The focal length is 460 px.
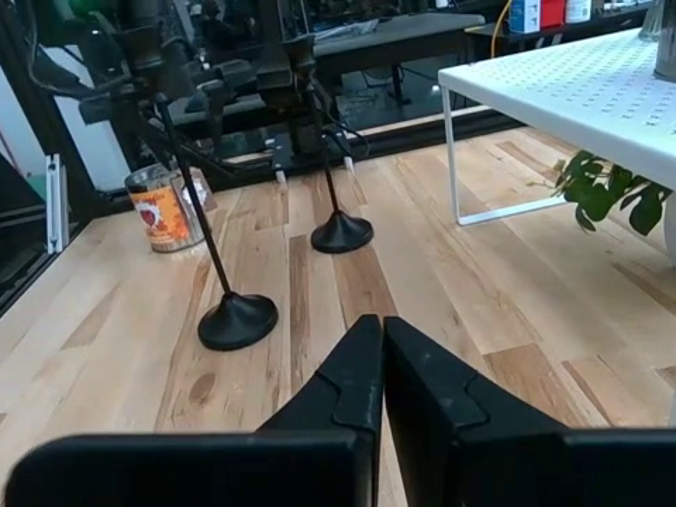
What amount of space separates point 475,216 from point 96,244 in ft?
1.629

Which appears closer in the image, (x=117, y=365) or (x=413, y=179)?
(x=117, y=365)

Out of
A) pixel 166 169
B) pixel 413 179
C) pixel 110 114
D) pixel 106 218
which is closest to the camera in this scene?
pixel 110 114

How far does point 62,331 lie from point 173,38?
30.5 centimetres

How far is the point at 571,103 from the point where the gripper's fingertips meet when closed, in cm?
21.2

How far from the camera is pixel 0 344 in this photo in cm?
44.6

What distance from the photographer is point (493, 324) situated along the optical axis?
0.342 meters

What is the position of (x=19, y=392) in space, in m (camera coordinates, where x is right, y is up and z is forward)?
(-0.264, -0.115, 0.376)

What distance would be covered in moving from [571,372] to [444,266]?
155 mm

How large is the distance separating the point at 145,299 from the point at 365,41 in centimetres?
98.8

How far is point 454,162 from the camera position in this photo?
1.529 ft

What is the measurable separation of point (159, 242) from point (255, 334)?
0.249 meters

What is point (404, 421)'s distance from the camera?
0.082m

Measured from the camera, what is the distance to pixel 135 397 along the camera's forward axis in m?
0.345

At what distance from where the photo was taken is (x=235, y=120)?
943 millimetres

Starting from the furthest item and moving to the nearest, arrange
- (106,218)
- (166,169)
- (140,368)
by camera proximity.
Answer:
(106,218), (166,169), (140,368)

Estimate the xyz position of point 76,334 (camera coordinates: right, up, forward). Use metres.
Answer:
(-0.250, -0.078, 0.437)

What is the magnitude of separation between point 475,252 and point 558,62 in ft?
0.569

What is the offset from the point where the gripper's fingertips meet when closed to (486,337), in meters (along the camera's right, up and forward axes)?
(0.097, -0.042, 0.223)

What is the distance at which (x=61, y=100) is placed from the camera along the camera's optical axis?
2.202 ft

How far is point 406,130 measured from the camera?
775 mm

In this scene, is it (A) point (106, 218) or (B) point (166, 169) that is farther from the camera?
(A) point (106, 218)

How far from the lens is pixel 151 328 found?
0.423 m

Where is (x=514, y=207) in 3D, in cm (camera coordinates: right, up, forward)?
(19.0, 4.9, 48.9)

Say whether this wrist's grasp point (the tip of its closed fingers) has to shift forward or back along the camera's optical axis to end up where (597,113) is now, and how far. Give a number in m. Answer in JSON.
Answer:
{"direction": "forward", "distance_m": 0.121}

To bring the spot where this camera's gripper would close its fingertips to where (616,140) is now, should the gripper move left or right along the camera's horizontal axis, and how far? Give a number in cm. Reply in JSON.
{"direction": "right", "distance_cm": 11.2}

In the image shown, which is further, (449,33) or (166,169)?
(449,33)
